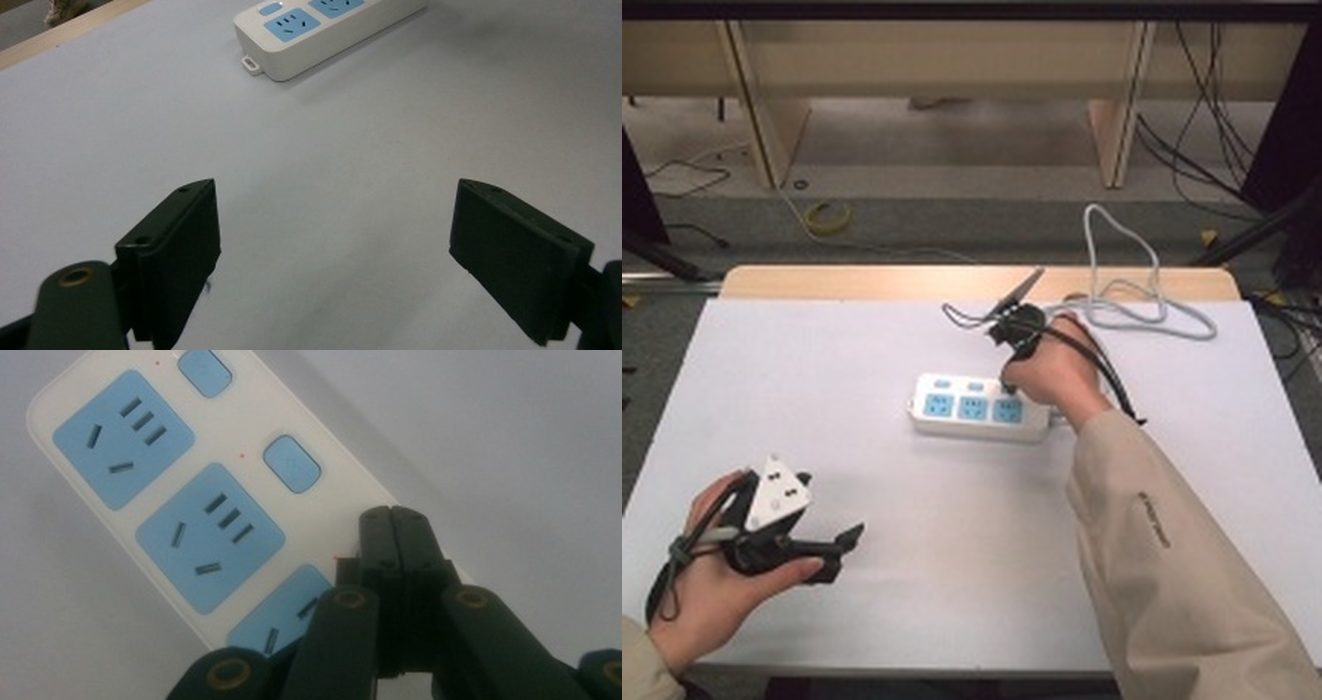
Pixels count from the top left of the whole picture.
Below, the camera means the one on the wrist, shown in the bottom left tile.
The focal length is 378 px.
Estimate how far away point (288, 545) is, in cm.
11.2
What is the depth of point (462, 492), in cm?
14.2
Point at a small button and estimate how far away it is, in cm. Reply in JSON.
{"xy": [293, 463], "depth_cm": 11.5}
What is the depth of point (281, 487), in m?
0.114
